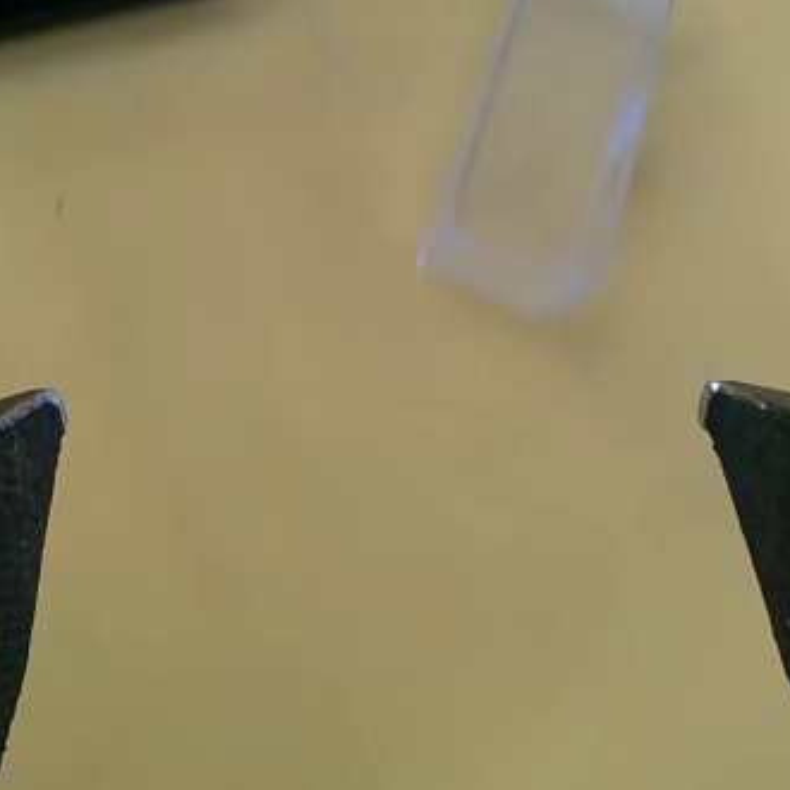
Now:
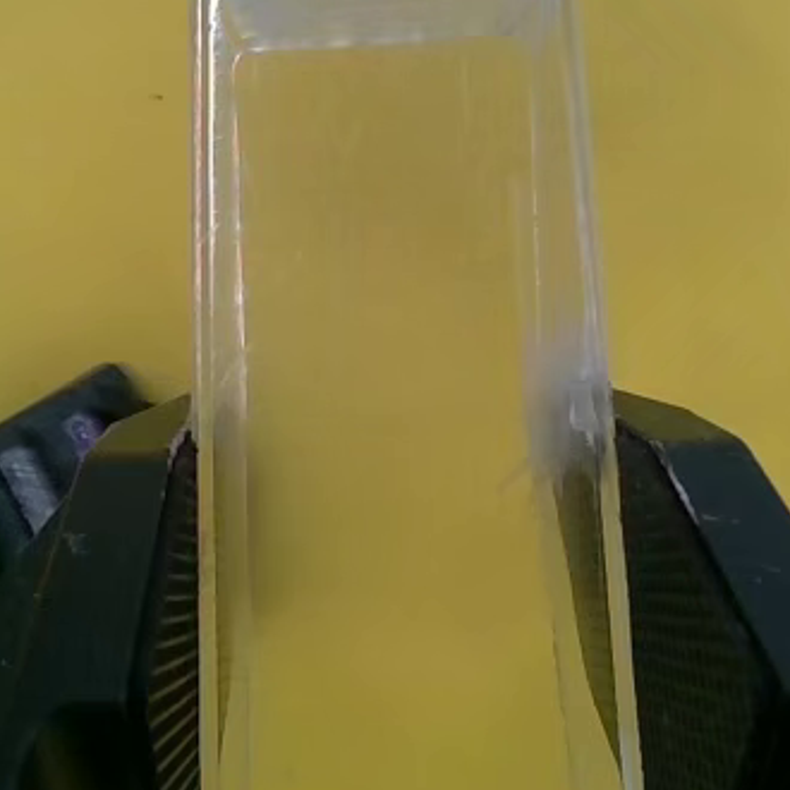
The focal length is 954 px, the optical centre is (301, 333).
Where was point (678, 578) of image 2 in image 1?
on the gripper
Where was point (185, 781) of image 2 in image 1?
on the gripper
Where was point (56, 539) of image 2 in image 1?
on the gripper
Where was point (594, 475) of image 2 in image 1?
on the gripper
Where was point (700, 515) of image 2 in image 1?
on the gripper
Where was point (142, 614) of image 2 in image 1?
on the gripper
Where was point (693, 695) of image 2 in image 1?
on the gripper
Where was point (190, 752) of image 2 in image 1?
on the gripper
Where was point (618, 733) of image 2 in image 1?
on the gripper
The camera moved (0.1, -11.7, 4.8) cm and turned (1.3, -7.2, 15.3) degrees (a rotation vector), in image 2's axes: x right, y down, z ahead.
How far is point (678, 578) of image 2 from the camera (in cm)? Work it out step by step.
Same point in image 1: it moves with the camera, so can't triangulate
Estimated depth ≈ 6.9 cm
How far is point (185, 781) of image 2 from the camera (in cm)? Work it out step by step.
Same point in image 1: it moves with the camera, so can't triangulate
Estimated depth ≈ 6.9 cm
